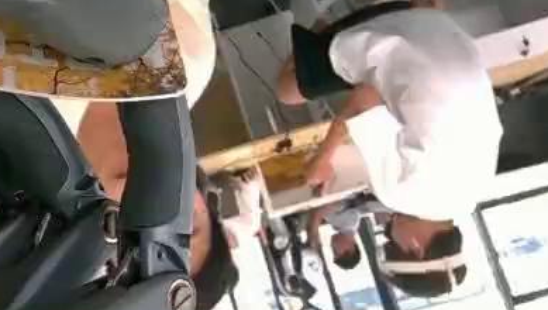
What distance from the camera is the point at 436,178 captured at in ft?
5.937

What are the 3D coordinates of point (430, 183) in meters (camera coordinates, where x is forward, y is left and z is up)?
(1.817, -0.422, -0.082)

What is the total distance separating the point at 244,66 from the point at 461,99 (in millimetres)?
1256

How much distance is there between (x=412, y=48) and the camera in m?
1.883

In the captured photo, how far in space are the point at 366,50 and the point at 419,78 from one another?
199 mm

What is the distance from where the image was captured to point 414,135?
181.5 cm

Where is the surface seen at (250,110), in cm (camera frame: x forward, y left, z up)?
(279.7, 11.8, 19.9)

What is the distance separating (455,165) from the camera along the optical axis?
180.8 cm

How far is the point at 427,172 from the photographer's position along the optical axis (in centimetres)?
180.4

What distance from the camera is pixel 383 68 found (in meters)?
1.917

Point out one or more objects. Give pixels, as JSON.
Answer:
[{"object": "yellow patterned card", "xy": [37, 62]}]

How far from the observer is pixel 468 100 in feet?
5.983

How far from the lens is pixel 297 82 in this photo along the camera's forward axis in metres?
2.279
